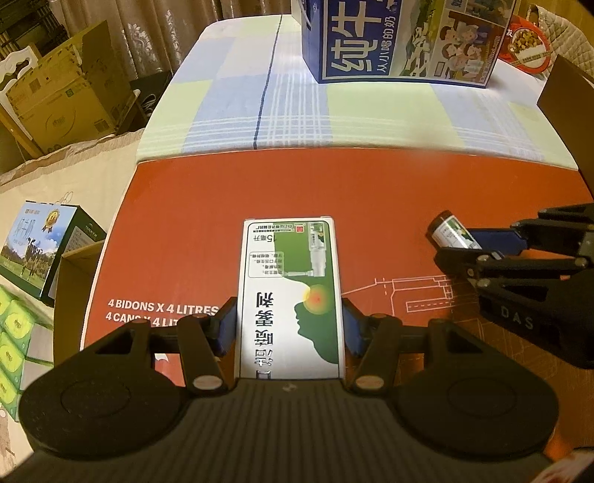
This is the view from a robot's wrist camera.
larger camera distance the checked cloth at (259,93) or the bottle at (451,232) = checked cloth
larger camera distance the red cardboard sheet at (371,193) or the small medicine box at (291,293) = red cardboard sheet
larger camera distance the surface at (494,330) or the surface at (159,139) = surface at (159,139)
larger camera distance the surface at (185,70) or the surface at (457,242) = surface at (185,70)
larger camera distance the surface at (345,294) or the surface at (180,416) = surface at (345,294)
